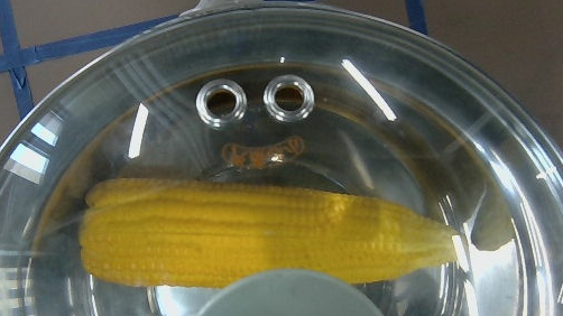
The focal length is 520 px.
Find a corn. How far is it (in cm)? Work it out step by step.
Position in the image: (153, 232)
Endpoints: (81, 231), (451, 238)
Apparent size = sqrt((451 - 81)^2 + (238 - 231)^2) = 370 px
Actual size ≈ 16.9 cm
Distance from the camera = focal length * actual size / apparent size = 520 * 16.9 / 370 = 23.8 cm
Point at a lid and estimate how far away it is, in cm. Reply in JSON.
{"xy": [255, 66], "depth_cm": 19.5}
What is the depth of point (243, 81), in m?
0.199
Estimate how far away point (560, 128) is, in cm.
31.7
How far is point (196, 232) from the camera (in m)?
0.227
